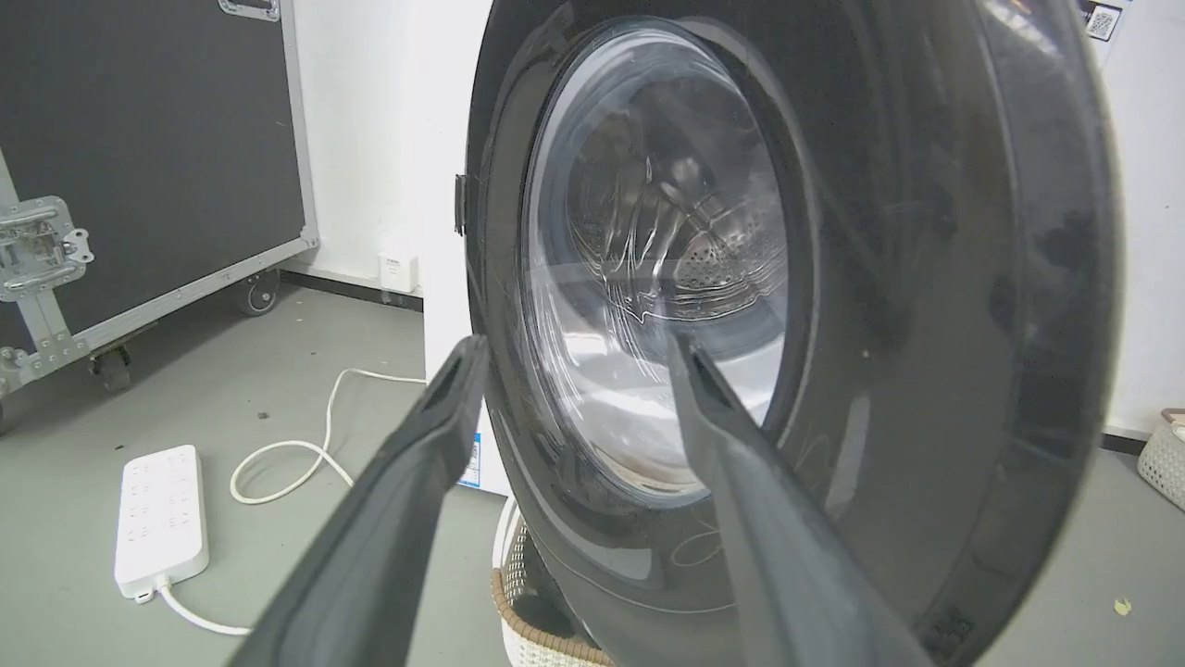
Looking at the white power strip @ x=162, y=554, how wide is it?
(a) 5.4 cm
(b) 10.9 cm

(b) 10.9 cm

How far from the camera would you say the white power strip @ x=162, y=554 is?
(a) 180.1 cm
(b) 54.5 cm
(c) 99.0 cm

(b) 54.5 cm

